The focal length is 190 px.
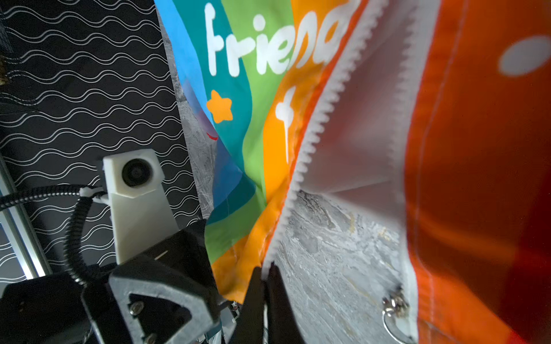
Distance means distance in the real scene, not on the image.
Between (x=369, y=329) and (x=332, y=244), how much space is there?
5.9cm

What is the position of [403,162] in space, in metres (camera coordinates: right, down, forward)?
(0.065, -0.002, 0.091)

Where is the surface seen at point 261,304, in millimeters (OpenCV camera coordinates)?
(-2, 46, 68)

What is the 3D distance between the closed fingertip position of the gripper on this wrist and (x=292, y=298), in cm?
16.7

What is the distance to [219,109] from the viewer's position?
6.11 inches

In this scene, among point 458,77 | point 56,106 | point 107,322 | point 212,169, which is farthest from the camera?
point 56,106

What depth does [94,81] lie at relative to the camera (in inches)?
19.32

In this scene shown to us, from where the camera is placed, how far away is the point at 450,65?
6.6 centimetres

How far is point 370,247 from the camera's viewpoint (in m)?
0.121

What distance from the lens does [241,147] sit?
6.05 inches

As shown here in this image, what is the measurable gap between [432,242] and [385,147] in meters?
0.046

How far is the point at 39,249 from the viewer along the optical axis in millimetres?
462

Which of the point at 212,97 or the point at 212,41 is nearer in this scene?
the point at 212,41

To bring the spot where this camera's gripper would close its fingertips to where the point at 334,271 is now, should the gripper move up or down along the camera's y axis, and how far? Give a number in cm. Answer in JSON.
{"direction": "down", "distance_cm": 2.8}

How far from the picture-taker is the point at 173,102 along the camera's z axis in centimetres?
59.4

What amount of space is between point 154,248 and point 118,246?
0.025 meters

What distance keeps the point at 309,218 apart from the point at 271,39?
128 mm

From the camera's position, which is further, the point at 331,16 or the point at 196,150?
the point at 196,150

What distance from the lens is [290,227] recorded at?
7.67 inches

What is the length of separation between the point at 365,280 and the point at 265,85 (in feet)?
0.458

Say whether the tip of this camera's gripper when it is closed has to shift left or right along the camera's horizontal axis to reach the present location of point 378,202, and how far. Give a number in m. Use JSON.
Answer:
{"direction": "right", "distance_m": 0.065}

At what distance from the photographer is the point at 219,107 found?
154mm

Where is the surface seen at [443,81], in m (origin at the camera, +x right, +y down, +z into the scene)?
(0.064, -0.029, 0.069)

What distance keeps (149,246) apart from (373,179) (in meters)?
0.169

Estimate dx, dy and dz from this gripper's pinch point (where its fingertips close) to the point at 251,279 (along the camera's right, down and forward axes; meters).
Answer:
(-0.005, -0.005, -0.012)

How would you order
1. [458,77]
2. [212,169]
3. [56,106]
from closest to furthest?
[458,77], [212,169], [56,106]

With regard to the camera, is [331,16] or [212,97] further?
[212,97]
